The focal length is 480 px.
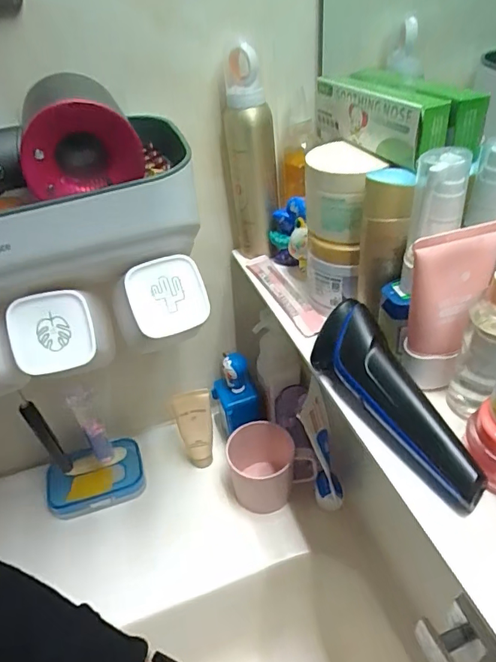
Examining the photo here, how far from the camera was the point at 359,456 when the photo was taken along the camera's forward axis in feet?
1.811

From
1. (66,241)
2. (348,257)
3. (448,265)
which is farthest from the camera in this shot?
(348,257)

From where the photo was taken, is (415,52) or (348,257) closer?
(348,257)

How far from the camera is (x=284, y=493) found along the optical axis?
0.547 meters

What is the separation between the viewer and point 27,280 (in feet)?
1.116

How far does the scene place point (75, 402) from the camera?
0.466 meters

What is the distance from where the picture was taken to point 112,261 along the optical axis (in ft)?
1.159

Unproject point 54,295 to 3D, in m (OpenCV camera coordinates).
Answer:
(-0.140, -0.026, 0.346)

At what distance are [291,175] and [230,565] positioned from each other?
45.6 centimetres

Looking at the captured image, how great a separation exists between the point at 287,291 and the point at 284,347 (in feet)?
0.373

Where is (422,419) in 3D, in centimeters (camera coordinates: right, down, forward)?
(10.6, 5.3, 28.9)

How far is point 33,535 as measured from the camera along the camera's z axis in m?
0.560

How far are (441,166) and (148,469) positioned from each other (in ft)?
1.605

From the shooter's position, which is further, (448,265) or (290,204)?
(290,204)

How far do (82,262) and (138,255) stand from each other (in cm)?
4.1

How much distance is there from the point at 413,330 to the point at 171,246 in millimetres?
190

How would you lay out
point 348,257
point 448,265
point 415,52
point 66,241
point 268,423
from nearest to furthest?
point 448,265, point 66,241, point 348,257, point 415,52, point 268,423

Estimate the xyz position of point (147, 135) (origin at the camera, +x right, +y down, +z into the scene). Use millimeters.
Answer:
(-98, -189, 463)

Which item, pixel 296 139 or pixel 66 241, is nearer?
pixel 66 241

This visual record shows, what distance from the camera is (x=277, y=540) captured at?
1.876 ft

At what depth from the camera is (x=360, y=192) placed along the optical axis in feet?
1.132

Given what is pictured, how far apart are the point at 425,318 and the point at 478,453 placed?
3.44 inches

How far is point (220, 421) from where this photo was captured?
0.646m
